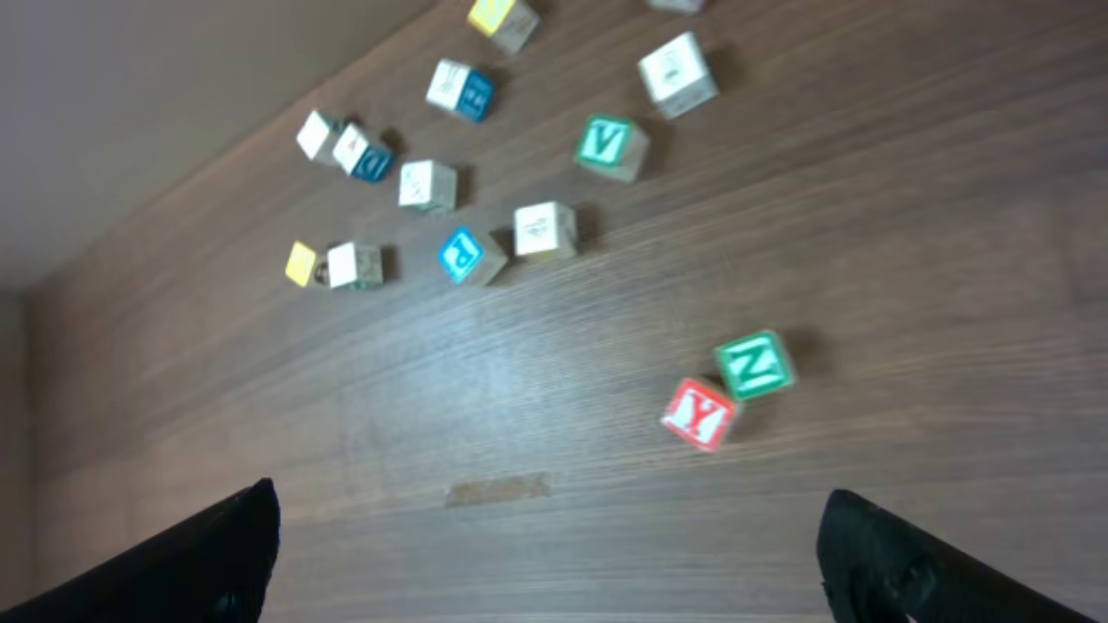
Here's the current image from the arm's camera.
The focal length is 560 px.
Q1. Where would the green-print cube at x=755, y=366 land, bottom or top, once the image is given a quarter-turn clockwise?
A1. bottom

Q2. If the items were listed from top to bottom as they appear in the image, would the green-printed cube at x=613, y=147 come after the red-printed cube at x=702, y=414?
A2. no

Q3. Does the left half of the photo contain less or more of the green-print cube at x=755, y=366 than the right half?
A3. less

Q4. If the image were displayed upside down on a monitor, which of the green-print cube at x=755, y=366 or the green-printed cube at x=613, y=147 would a viewer see further up the screen?
A4. the green-print cube

